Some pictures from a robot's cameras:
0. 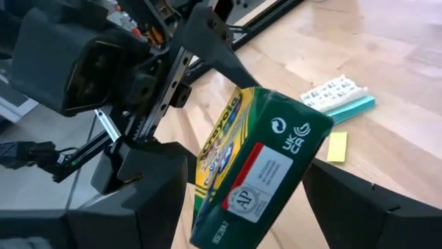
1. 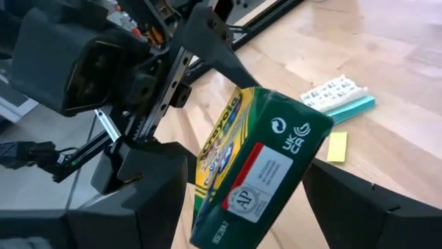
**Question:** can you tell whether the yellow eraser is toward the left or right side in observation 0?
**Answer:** Right

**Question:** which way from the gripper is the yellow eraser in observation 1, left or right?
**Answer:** Right

